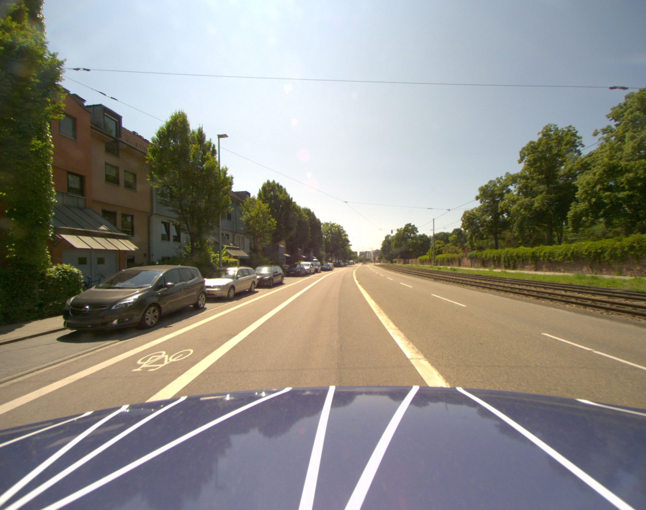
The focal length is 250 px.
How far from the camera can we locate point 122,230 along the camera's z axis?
52.9 ft

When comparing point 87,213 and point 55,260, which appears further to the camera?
point 87,213

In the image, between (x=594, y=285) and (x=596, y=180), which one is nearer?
(x=594, y=285)

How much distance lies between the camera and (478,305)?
30.9ft

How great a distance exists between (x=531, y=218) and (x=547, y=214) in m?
1.56

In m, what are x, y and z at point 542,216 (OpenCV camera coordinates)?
(28.41, -4.94, 31.04)

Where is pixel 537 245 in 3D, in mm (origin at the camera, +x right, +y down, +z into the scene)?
(38689, -1741, 43045)

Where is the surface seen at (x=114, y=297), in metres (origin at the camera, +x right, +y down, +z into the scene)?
(-5.10, 1.05, 6.27)

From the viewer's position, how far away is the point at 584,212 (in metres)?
22.2

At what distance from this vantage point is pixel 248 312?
9.00m

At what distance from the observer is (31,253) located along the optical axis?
745cm

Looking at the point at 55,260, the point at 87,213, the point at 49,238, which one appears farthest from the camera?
the point at 87,213

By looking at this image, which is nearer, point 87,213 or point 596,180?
point 87,213

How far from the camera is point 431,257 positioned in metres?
62.1

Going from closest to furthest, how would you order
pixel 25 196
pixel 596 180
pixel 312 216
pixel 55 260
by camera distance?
1. pixel 25 196
2. pixel 55 260
3. pixel 596 180
4. pixel 312 216

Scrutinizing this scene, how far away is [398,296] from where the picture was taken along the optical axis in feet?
38.9

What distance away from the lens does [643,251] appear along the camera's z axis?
54.0 ft

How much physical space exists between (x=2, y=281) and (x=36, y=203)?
228cm

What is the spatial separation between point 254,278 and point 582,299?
1643 cm

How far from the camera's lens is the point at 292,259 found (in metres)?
50.2

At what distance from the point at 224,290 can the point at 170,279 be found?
11.2 ft

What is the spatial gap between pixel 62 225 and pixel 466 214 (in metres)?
46.7

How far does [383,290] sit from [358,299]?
360 cm
